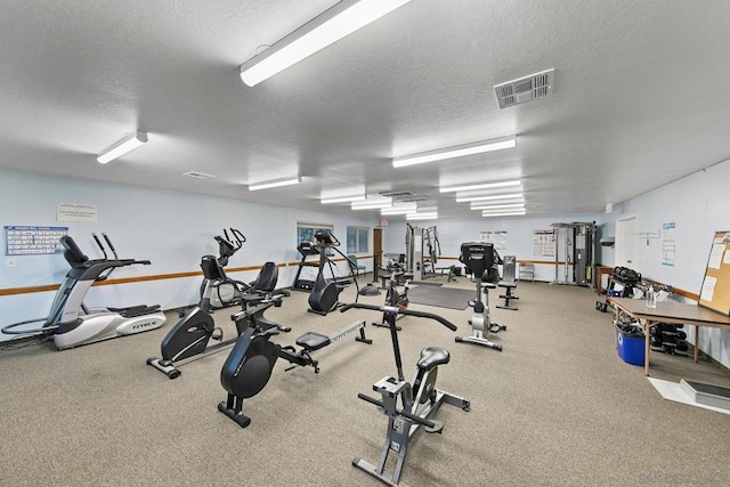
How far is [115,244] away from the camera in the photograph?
4961 millimetres

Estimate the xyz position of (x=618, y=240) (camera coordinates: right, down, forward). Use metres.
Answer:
(6.55, -0.09, 7.04)

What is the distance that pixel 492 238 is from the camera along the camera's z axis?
11.0 meters

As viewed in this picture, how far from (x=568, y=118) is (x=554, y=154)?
1.11 m

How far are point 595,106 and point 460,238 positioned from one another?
1002cm

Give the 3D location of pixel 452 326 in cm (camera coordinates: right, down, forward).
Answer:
(51, 49, 160)

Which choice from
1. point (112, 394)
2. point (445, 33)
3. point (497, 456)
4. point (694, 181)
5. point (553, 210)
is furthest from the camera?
point (553, 210)

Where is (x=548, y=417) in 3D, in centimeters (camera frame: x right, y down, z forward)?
(157, 150, 234)

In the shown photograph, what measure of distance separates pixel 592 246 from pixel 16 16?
1170 centimetres

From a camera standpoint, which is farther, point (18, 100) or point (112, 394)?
point (112, 394)

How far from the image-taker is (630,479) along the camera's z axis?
1.73 m

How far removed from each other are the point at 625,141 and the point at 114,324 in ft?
23.0

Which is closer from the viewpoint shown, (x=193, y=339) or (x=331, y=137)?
(x=331, y=137)

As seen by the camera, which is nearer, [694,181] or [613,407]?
[613,407]

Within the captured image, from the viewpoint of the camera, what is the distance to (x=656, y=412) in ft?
7.88

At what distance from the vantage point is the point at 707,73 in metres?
1.62

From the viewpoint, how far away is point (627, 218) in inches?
256

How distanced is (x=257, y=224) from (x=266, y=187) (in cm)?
274

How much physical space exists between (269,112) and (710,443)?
4218 mm

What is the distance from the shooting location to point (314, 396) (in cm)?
265

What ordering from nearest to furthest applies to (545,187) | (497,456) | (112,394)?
(497,456)
(112,394)
(545,187)

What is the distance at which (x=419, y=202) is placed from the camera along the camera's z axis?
707 centimetres

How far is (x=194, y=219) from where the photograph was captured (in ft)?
20.0
